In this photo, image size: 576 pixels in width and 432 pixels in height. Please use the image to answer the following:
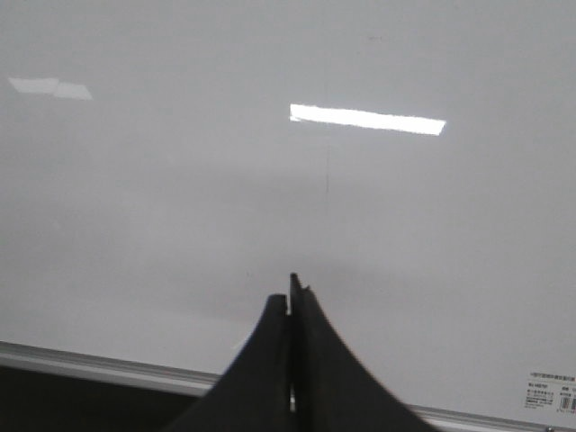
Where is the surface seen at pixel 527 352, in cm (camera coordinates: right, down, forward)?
(17.7, 10.7, 32.6)

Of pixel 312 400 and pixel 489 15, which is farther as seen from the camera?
pixel 489 15

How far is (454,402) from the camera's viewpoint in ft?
1.103

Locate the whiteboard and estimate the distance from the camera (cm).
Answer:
(181, 199), 32.5 cm

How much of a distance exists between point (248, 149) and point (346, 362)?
24.8cm

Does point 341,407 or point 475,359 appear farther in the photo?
point 475,359

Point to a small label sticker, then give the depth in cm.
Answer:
[551,396], 33.1 cm

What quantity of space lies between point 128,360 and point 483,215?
0.943 ft

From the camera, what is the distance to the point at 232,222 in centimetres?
32.5

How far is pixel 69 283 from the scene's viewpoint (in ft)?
1.124

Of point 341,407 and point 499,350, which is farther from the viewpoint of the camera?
point 499,350

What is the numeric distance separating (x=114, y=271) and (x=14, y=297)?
0.279 feet

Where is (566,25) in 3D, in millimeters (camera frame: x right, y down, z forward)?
(181, -116, 287)

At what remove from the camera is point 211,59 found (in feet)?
1.014

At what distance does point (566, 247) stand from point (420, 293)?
10.4cm

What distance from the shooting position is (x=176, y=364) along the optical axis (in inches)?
13.64

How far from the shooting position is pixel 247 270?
0.330 meters

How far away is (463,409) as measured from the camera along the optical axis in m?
0.336

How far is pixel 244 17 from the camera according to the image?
0.303m
